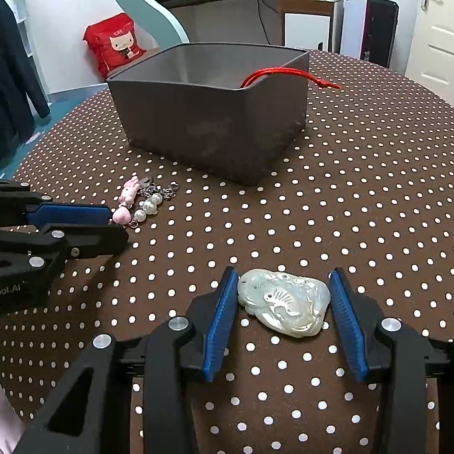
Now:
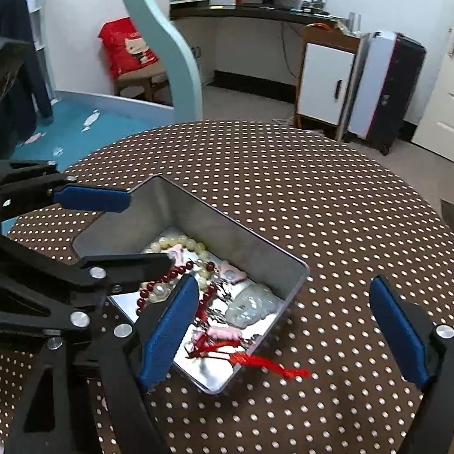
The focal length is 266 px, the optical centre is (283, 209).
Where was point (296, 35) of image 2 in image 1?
[273, 12]
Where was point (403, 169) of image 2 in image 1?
hidden
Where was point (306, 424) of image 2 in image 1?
[339, 200]
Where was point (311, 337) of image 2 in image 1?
[325, 139]
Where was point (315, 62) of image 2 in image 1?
[294, 28]
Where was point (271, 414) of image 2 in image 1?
[300, 196]
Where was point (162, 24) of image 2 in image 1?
[152, 5]
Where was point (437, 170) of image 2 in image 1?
hidden
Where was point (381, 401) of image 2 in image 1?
[409, 184]
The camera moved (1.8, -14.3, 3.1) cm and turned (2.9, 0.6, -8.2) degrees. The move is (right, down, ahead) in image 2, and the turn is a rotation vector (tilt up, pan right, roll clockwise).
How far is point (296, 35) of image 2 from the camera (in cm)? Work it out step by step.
Match in image 1: (273, 12)
Lens distortion: too large to triangulate
Depth ≈ 177.1 cm
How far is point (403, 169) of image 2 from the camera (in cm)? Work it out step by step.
Match in image 1: hidden, so can't triangulate
Depth ≈ 163.9 cm
